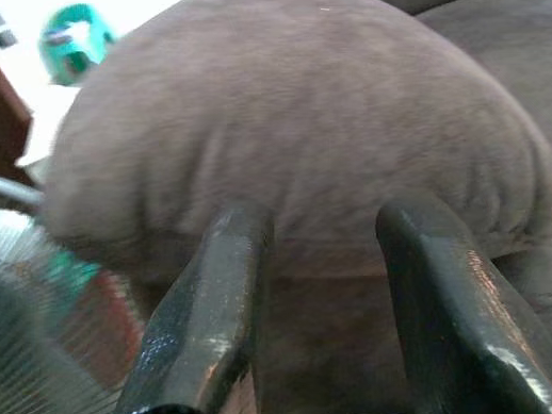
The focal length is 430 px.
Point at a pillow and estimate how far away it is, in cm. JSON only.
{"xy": [281, 89], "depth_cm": 17.1}
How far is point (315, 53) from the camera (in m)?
0.183
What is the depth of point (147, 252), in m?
0.183
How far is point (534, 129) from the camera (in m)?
0.204
